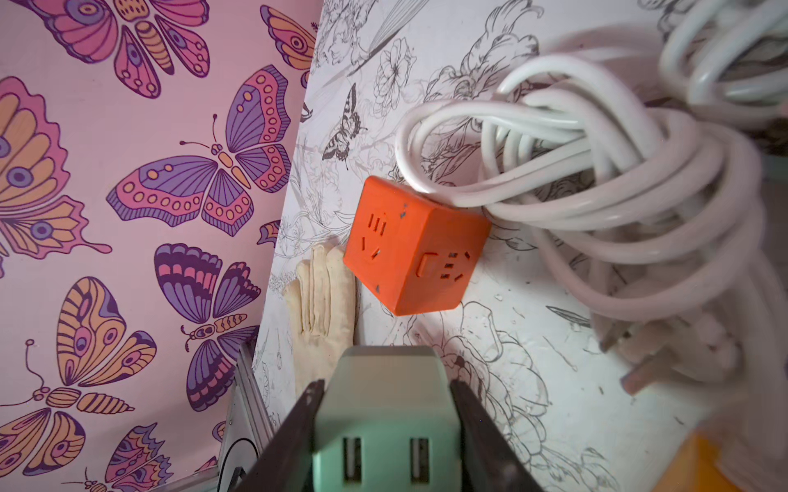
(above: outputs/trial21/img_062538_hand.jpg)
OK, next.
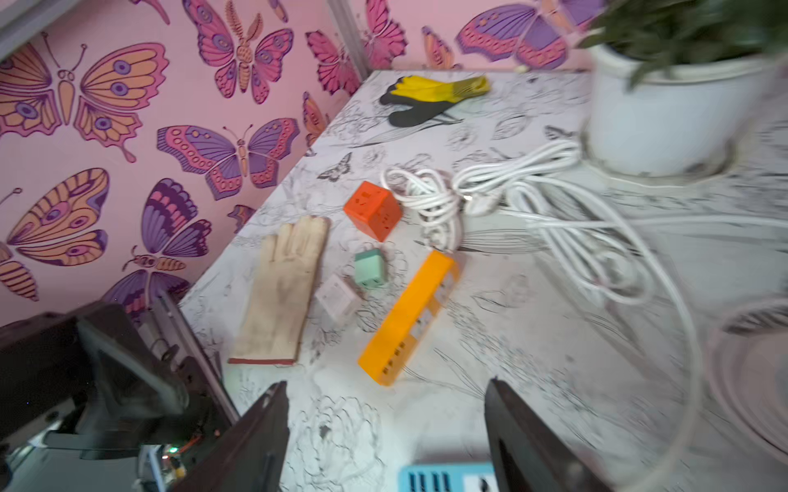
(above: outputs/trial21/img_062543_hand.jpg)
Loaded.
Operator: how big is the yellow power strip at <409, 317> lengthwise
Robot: approx. 158 millimeters
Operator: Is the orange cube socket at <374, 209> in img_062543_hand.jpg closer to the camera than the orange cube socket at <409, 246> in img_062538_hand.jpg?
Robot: no
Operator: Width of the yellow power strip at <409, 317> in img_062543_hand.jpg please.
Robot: approx. 51 millimeters
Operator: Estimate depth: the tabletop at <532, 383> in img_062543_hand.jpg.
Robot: approx. 283 millimeters
